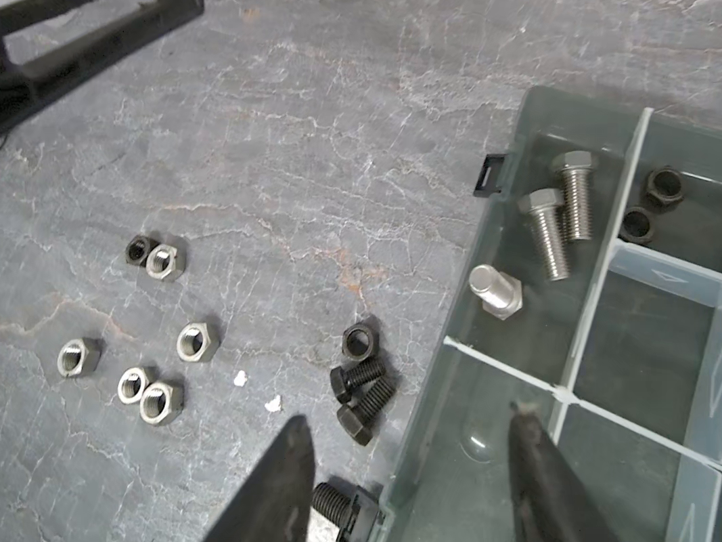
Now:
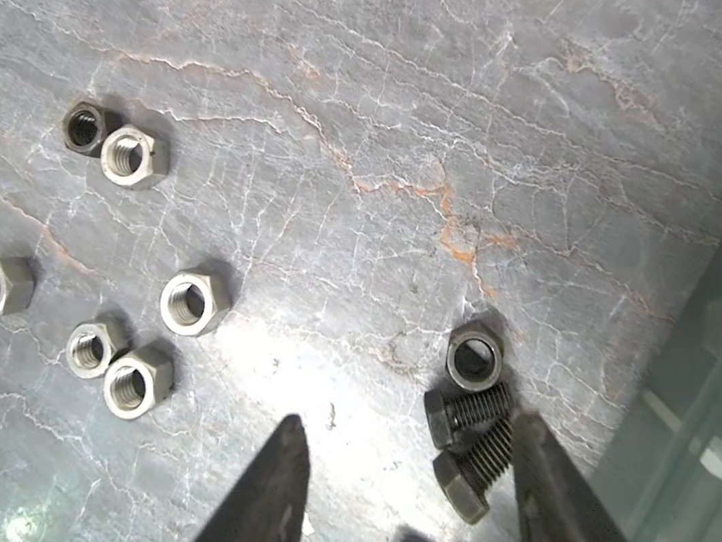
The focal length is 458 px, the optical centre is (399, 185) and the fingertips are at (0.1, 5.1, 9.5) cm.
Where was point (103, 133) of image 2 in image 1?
[148, 251]
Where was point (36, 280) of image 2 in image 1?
[101, 351]
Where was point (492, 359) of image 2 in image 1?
[369, 343]
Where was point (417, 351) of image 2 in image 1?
[330, 351]
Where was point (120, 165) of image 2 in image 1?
[157, 267]
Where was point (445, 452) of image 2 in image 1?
[344, 405]
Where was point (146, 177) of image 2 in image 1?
[171, 272]
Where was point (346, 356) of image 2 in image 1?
[289, 362]
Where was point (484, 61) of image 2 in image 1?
[358, 176]
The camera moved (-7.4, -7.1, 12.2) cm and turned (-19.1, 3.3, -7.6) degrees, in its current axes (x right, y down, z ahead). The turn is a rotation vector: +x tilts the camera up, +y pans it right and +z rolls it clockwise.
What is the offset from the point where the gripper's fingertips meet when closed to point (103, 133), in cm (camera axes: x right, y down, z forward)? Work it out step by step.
In image 1: (148, 251)
Lens distortion: small, but non-square pixels can throw off triangulation
Depth by eye ≈ 19.8 cm
Right of the camera ≈ -12.9 cm
Down from the camera ≈ -2.1 cm
Offset = (right, down, depth) − fingertips = (-12.9, -2.1, 19.8) − (0.1, 5.1, 9.5) = (-13.0, -7.2, 10.3) cm
Would the fingertips close on that exact spot? no
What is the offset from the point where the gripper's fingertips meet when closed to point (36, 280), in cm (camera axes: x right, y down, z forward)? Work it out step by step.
In image 1: (101, 351)
Lens distortion: small, but non-square pixels can throw off triangulation
Depth by eye ≈ 21.0 cm
Right of the camera ≈ -16.7 cm
Down from the camera ≈ 4.1 cm
Offset = (right, down, depth) − fingertips = (-16.7, 4.1, 21.0) − (0.1, 5.1, 9.5) = (-16.8, -1.0, 11.5) cm
Would the fingertips close on that exact spot? no
